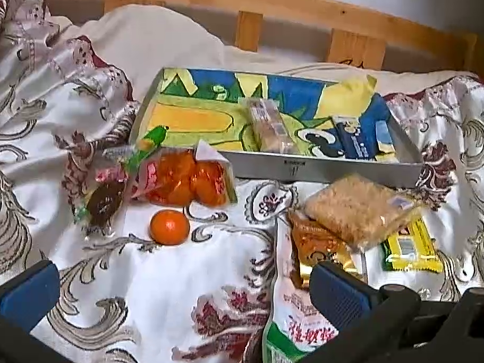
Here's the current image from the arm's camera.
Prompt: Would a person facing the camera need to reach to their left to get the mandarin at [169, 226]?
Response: No.

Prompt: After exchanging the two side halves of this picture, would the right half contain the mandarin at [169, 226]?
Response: Yes.

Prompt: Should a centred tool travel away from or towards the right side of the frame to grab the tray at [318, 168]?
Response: Towards.

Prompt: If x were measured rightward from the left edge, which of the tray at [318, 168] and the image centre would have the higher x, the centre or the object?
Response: The object.

